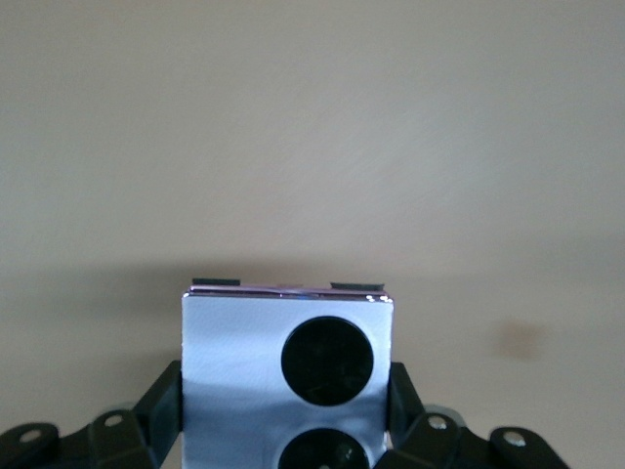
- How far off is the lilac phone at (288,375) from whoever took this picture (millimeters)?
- 132 millimetres
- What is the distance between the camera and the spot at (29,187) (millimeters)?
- 216 millimetres
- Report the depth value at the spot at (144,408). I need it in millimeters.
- 117 millimetres
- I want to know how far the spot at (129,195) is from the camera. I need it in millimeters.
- 220 millimetres
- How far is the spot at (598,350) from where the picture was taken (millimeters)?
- 242 millimetres
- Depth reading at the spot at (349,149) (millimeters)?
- 227 millimetres
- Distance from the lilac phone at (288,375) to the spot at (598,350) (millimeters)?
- 222 millimetres
